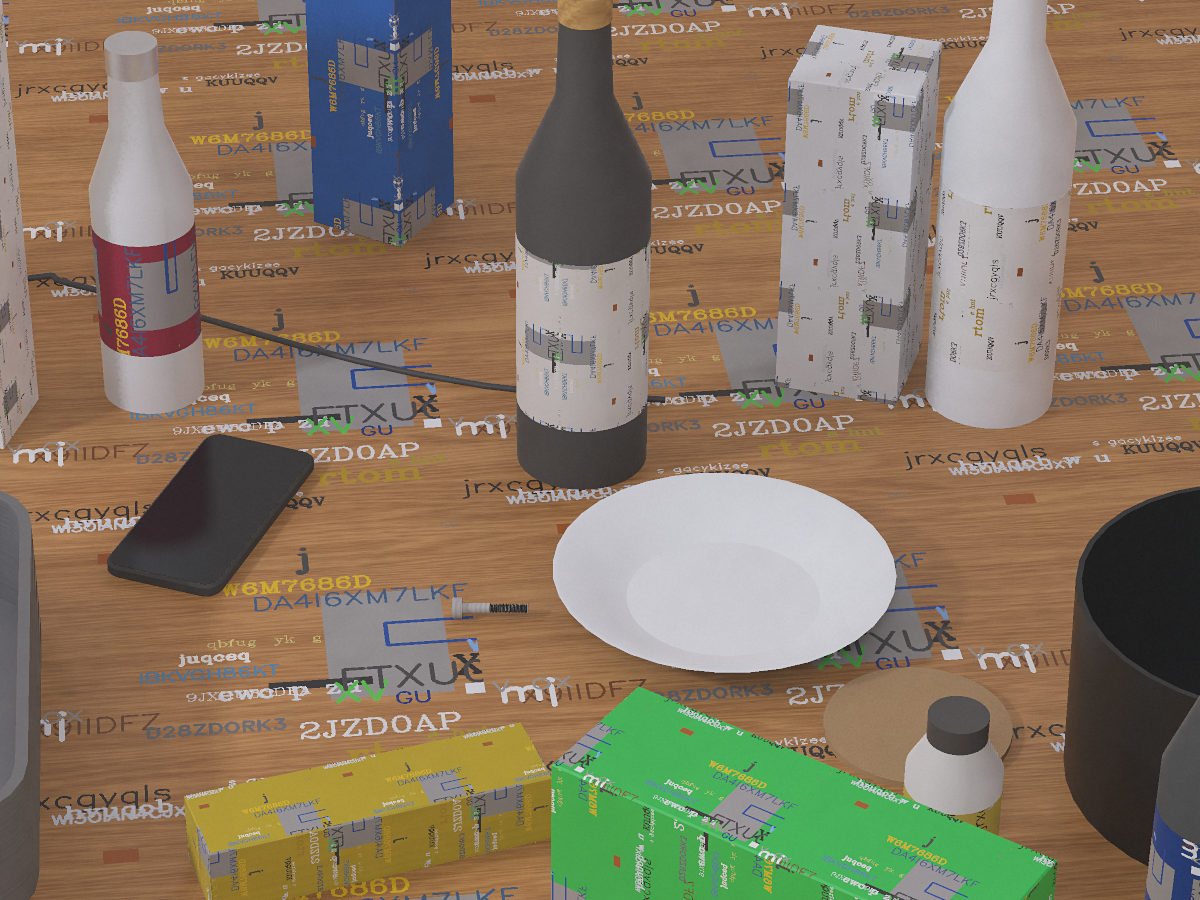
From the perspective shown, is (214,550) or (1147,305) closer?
(214,550)

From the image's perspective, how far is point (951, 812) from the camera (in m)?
1.738

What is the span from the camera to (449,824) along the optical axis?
178.7 centimetres

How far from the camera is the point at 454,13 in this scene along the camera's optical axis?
8.464 feet

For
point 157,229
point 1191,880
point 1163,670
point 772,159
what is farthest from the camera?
point 772,159

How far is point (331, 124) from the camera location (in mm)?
2281

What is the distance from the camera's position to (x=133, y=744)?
6.160 ft

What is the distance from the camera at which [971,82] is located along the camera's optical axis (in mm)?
2042

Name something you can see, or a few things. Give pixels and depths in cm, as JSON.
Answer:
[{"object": "bottle", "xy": [144, 242], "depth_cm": 207.5}, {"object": "phone", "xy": [211, 515], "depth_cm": 203.8}]

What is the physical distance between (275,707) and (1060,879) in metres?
0.423

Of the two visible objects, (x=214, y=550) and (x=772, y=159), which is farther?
(x=772, y=159)

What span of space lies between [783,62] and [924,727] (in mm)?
759

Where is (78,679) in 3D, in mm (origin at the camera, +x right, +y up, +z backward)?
(-279, -123, -1923)

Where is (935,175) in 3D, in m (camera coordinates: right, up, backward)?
(0.223, 0.182, -2.389)

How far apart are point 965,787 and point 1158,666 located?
24.0cm

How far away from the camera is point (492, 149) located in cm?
241.3

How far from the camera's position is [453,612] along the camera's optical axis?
1.965 meters

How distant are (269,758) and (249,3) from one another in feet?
2.857
